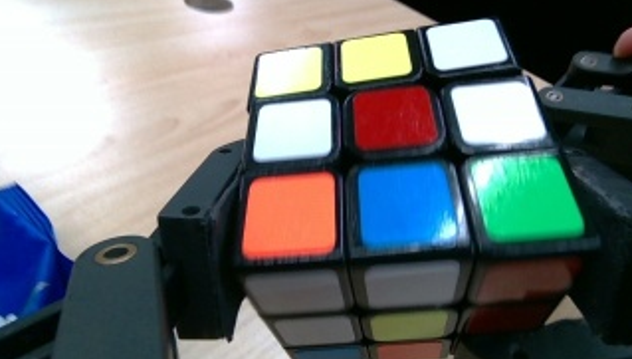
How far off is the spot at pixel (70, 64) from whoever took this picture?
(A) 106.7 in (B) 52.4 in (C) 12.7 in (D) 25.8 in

C

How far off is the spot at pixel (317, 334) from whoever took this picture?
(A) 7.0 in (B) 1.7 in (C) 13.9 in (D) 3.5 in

D

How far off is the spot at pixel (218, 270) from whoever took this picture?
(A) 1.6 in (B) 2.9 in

B

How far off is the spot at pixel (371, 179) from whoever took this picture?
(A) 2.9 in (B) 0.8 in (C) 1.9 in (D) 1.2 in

A

